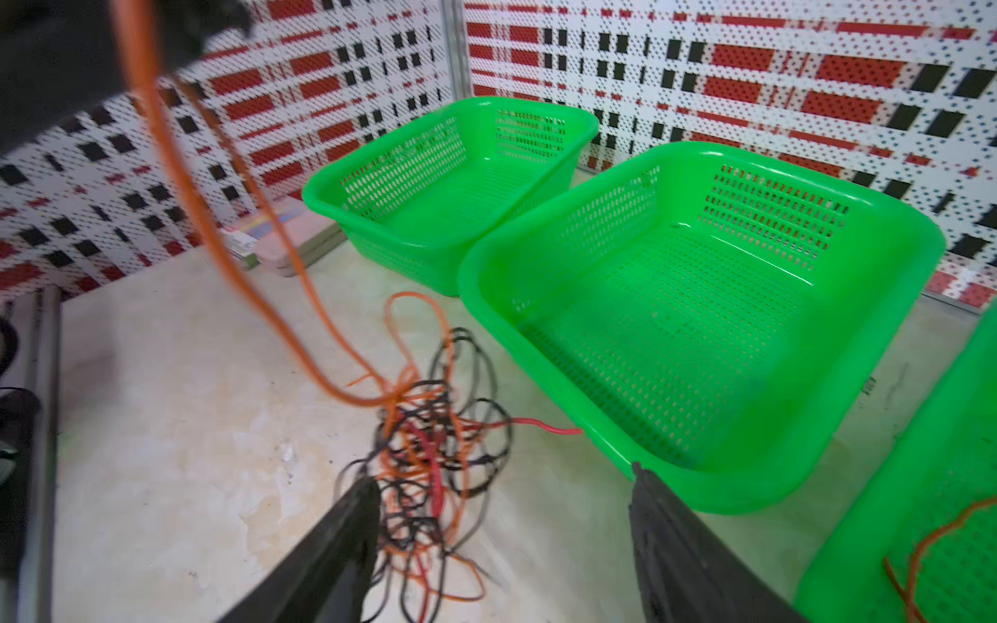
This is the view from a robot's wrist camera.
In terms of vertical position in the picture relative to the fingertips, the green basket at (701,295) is further up.
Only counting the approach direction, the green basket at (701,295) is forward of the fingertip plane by 0.290 metres.
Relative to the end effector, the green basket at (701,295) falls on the right.
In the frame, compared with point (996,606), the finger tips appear higher.
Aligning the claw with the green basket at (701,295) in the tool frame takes 0.218 metres to the right and 0.074 metres down.
